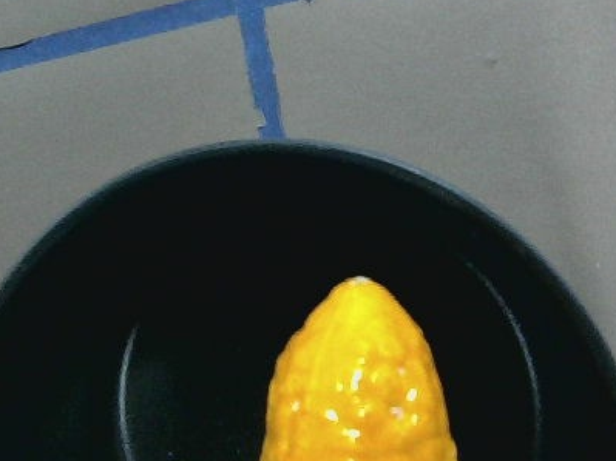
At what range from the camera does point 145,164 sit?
0.274 metres

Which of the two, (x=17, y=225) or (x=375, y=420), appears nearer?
(x=375, y=420)

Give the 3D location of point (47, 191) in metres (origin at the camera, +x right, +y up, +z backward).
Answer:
(-0.103, 0.015, -0.279)

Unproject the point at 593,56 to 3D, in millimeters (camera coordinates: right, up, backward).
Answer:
(98, 60, -246)

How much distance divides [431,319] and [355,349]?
11.1cm

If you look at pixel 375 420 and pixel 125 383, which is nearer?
pixel 375 420

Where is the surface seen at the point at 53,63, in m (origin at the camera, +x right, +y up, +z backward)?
(-0.100, 0.066, -0.278)

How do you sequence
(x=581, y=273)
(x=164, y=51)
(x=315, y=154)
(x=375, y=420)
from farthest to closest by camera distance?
(x=164, y=51) → (x=581, y=273) → (x=315, y=154) → (x=375, y=420)

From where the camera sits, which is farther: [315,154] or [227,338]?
[227,338]

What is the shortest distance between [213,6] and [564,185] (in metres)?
0.143

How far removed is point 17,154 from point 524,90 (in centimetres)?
19.4

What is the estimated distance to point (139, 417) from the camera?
0.259 m

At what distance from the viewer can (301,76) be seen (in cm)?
26.2

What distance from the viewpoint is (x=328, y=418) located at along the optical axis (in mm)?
134

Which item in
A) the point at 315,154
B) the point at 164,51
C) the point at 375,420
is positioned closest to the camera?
the point at 375,420

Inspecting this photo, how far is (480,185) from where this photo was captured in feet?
0.828

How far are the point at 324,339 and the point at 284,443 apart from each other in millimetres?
21

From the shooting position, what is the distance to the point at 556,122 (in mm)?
248

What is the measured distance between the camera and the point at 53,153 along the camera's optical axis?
0.279 m

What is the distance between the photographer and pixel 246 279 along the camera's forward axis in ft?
0.836

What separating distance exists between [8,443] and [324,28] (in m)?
0.176

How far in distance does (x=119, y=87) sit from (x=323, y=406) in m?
0.181

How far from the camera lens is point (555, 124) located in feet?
0.814
